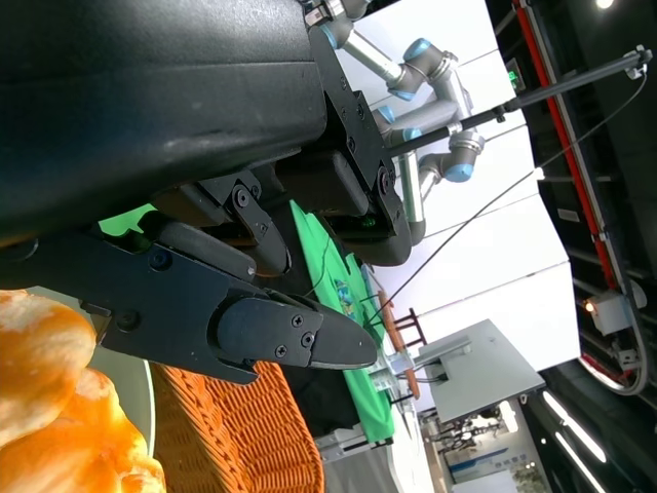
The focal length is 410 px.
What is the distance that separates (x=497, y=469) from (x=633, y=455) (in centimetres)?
134.6

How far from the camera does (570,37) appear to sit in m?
3.36

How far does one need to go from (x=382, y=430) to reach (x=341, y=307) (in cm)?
32.8

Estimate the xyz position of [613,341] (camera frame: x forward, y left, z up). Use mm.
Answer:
(3946, -2760, -938)

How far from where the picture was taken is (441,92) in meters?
1.68

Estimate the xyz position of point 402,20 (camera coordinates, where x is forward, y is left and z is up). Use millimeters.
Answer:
(1837, -311, 1044)

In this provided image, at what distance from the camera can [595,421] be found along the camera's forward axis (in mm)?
4535

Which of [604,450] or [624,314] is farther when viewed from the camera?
[604,450]

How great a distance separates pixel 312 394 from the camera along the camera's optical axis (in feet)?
3.28

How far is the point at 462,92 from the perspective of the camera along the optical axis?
1.68 metres

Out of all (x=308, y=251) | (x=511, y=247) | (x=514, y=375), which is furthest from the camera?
(x=511, y=247)

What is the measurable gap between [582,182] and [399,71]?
261.7 cm

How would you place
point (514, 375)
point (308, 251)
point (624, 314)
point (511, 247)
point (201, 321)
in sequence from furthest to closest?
point (624, 314), point (511, 247), point (514, 375), point (308, 251), point (201, 321)

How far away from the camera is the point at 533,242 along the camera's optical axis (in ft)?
6.78

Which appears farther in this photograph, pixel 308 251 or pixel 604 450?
pixel 604 450

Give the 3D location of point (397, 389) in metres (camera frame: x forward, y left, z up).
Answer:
(1.146, -0.178, -0.407)

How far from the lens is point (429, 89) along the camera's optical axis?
1728mm

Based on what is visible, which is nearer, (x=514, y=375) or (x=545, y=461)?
(x=514, y=375)

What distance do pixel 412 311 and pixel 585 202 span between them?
3.01 metres

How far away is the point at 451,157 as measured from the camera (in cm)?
172.5

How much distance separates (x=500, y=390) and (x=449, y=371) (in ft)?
0.80

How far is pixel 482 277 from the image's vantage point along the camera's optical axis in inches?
83.24
